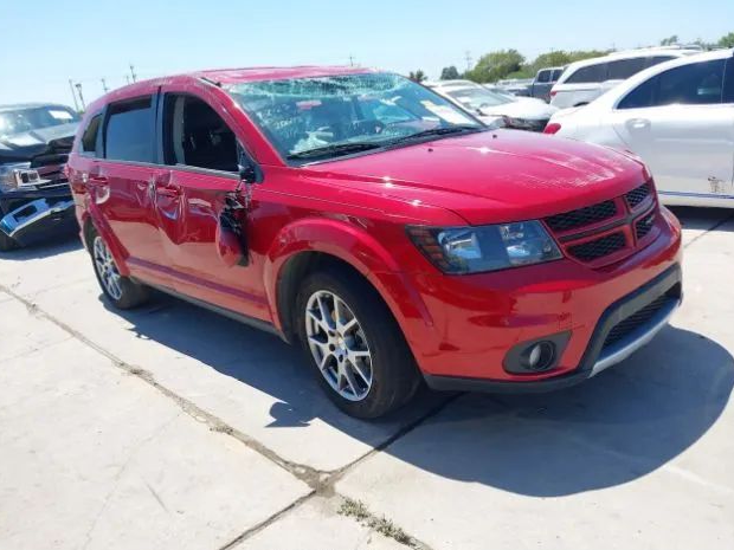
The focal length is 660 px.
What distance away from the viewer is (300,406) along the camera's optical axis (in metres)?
3.57

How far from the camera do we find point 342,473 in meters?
2.94

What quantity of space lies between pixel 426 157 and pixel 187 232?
63.8 inches

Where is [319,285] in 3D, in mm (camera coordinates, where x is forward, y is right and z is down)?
(3207, -232, 52)

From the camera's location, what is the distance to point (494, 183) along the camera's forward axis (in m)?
2.87

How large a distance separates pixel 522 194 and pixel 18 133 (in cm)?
909

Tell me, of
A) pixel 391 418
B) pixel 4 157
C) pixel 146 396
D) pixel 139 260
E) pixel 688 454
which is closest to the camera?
pixel 688 454

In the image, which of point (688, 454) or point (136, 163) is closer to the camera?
point (688, 454)

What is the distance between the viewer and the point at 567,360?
9.02ft

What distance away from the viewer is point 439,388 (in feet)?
9.53

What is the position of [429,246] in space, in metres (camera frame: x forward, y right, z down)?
(2.72, 0.26, -0.12)

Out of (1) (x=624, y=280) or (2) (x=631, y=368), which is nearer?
(1) (x=624, y=280)

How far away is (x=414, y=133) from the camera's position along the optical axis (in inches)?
152

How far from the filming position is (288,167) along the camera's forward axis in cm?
337

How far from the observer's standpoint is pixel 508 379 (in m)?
2.77

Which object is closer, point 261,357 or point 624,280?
point 624,280

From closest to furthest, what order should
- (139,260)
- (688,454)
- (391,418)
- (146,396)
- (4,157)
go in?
(688,454), (391,418), (146,396), (139,260), (4,157)

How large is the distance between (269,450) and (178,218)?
1660 millimetres

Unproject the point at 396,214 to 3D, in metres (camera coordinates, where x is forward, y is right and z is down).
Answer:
(2.79, 0.12, -0.25)

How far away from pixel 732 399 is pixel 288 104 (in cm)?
275

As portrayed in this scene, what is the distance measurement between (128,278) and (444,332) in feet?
11.0

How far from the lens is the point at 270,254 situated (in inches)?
135

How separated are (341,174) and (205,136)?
135cm
